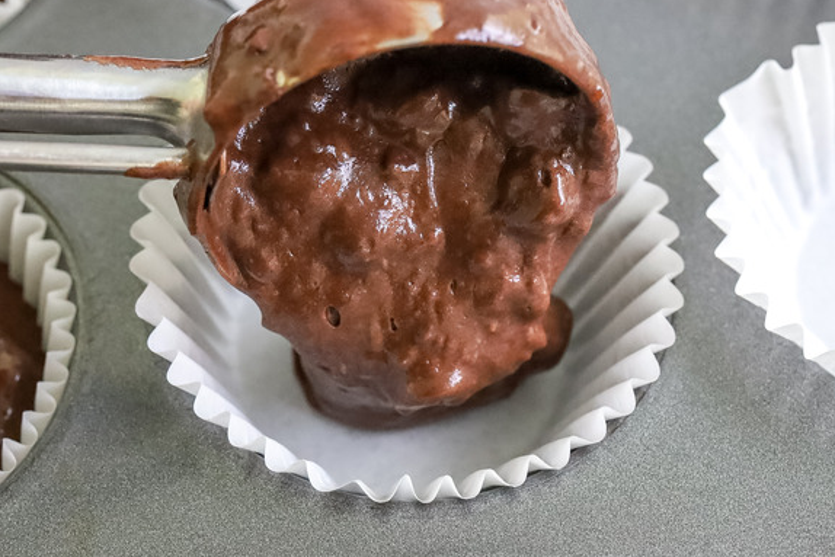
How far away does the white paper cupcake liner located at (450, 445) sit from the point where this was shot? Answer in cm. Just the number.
22.3
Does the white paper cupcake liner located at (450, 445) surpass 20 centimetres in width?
No.
